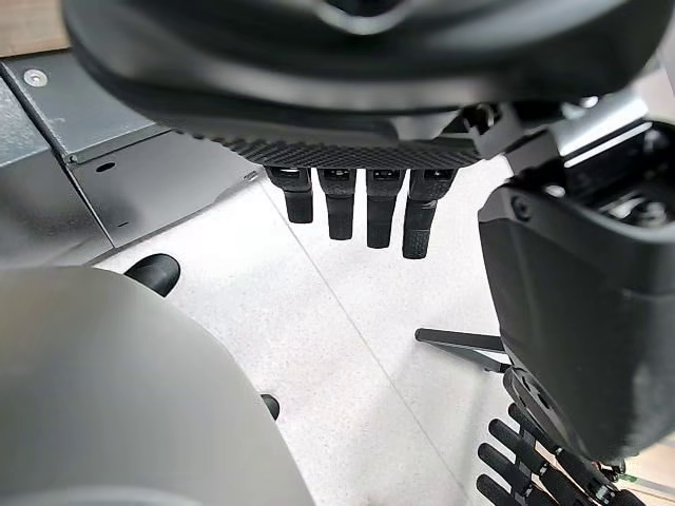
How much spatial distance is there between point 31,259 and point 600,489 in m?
0.541

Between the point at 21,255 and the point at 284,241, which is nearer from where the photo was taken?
the point at 21,255

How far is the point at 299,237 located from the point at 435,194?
55.5cm

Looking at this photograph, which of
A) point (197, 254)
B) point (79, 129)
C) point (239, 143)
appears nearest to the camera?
point (239, 143)

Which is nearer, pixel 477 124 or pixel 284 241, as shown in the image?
pixel 477 124

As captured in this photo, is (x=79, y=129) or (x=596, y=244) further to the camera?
(x=79, y=129)

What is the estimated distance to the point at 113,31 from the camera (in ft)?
0.161

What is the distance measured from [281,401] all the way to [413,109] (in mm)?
623

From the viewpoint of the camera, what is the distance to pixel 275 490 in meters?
0.076

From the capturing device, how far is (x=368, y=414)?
0.681 meters

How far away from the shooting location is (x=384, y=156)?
0.265 feet

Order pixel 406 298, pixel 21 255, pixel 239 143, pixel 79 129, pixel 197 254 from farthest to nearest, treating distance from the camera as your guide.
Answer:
1. pixel 406 298
2. pixel 197 254
3. pixel 21 255
4. pixel 79 129
5. pixel 239 143

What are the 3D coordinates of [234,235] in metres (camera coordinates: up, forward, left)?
(0.053, 0.592, 0.221)

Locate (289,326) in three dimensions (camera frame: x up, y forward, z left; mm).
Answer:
(-122, 623, 126)

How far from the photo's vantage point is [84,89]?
7.07 inches

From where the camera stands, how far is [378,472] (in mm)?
674

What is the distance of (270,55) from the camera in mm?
51

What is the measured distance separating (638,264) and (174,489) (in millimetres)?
120

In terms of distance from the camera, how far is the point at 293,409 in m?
0.606

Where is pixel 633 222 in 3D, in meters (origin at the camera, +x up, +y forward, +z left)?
(0.009, 0.067, -0.058)

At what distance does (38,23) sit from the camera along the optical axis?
155mm

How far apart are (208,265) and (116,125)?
0.398 m

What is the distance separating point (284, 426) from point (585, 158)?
643 millimetres
